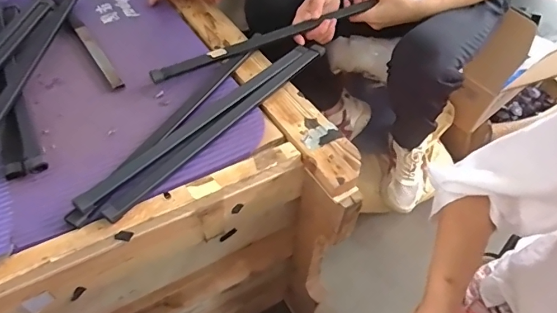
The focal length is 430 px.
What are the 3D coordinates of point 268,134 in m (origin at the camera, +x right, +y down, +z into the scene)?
(-0.014, -0.033, 0.641)

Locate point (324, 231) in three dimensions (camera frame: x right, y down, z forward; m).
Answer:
(0.070, 0.114, 0.662)

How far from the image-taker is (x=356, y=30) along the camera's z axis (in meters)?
0.963

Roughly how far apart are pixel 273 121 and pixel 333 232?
0.188 meters

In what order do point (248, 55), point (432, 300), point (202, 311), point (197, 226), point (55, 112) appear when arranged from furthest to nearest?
1. point (202, 311)
2. point (248, 55)
3. point (55, 112)
4. point (197, 226)
5. point (432, 300)

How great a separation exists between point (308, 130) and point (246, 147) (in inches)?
3.84

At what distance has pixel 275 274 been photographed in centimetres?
92.3

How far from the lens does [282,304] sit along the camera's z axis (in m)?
1.010

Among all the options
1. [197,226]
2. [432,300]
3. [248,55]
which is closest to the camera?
[432,300]

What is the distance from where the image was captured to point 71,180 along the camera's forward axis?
569 millimetres

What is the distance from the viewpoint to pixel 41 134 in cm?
63.5

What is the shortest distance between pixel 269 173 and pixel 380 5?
0.429 meters

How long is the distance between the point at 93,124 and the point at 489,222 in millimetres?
564

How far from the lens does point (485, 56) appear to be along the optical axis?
1080 mm

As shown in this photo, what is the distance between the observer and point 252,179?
0.592 meters

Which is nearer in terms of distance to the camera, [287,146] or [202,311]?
[287,146]

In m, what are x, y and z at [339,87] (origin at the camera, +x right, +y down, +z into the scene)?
(0.147, -0.166, 1.044)

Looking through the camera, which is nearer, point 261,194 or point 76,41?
point 261,194

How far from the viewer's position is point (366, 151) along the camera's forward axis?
120.5 centimetres

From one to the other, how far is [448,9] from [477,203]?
1.489 ft

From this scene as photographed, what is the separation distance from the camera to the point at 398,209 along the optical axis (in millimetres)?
1082

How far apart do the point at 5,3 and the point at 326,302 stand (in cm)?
91.6
